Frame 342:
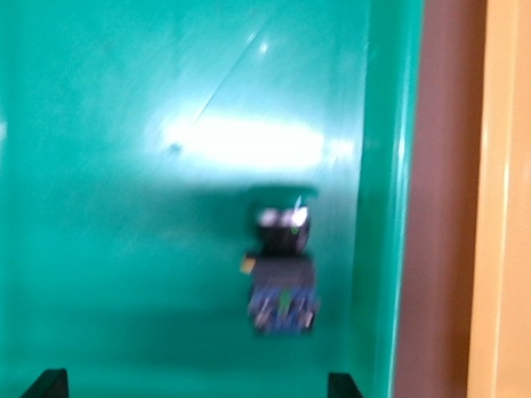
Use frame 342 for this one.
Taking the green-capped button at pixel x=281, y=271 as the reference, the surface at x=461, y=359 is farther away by 3.5 cm.
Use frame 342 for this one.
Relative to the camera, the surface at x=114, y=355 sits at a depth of 25.9 cm.
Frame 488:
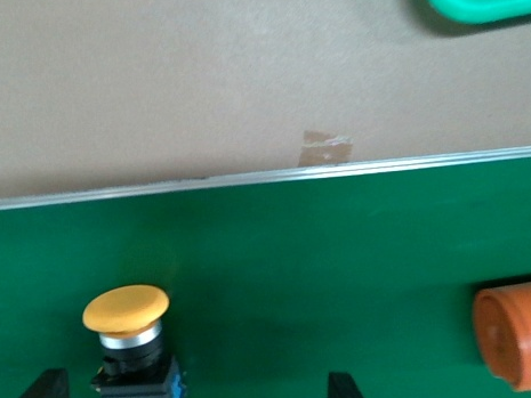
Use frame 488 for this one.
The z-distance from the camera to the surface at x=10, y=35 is 25.4 cm.
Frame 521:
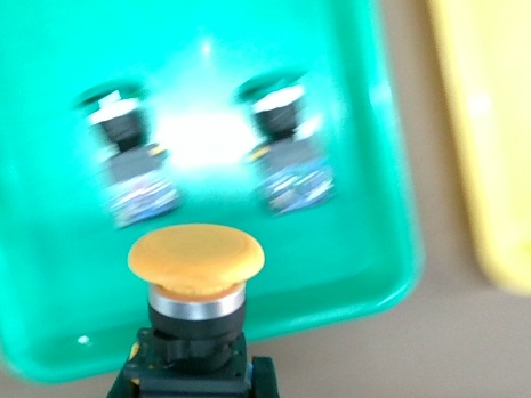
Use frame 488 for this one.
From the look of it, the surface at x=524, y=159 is 20.3 cm from the camera.
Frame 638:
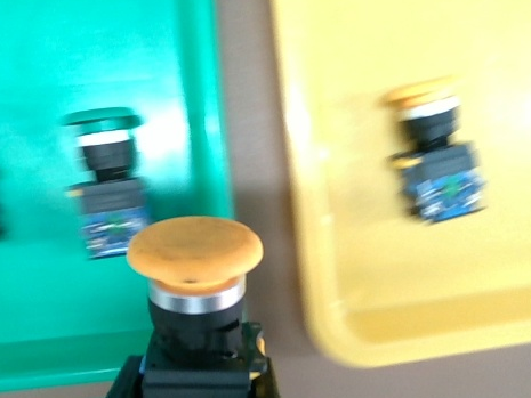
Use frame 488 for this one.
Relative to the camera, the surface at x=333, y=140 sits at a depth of 26.9 cm.
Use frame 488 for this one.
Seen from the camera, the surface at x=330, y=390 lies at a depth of 13.8 cm.
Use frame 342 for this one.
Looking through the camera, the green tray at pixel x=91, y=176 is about 25.2 cm away.
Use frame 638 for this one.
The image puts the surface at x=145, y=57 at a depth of 25.0 cm.
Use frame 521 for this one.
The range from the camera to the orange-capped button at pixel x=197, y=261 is 12.7 cm.
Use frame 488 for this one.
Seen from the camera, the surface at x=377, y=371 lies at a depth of 22.1 cm.
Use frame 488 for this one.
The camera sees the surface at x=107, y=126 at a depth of 26.6 cm.
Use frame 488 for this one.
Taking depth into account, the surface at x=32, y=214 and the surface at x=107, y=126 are 8.4 cm apart.
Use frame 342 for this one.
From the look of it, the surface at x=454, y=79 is 25.5 cm from the camera.
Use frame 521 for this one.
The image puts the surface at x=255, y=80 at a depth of 27.7 cm.
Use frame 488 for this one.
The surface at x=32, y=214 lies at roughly 20.1 cm from the camera.
